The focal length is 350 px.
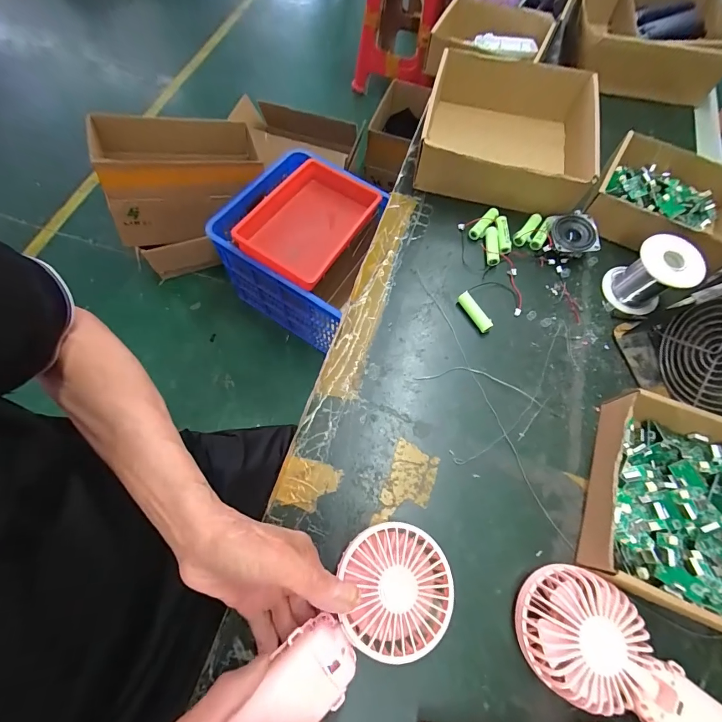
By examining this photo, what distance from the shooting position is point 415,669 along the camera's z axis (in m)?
0.283

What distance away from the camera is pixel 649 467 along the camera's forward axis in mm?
332

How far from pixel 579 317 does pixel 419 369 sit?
200 millimetres

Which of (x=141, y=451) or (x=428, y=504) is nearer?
(x=141, y=451)

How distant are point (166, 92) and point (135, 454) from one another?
5.813 feet

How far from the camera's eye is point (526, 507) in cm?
33.2

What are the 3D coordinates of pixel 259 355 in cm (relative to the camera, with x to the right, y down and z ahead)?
(-31.9, -1.8, 111.3)

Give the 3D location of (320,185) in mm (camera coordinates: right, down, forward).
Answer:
(-120, -514, 1036)

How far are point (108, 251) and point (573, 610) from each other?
4.757ft

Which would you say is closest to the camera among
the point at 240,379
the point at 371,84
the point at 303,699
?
the point at 303,699

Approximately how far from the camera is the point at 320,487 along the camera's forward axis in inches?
13.10

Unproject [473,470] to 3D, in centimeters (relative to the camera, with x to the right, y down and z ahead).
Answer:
(10.8, 10.6, 34.1)

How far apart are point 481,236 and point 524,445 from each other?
25.3cm

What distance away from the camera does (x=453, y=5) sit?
0.558 m

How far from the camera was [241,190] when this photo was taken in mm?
986

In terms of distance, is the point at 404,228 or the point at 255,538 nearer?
the point at 255,538

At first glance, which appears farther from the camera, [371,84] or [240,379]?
[371,84]

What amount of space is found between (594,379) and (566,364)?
0.031m

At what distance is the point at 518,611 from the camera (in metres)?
0.285

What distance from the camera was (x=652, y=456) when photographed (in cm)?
33.4

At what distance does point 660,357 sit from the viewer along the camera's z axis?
380 millimetres

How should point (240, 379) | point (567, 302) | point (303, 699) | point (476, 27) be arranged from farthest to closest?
point (240, 379) → point (476, 27) → point (567, 302) → point (303, 699)

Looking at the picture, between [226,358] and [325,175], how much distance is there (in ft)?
2.026
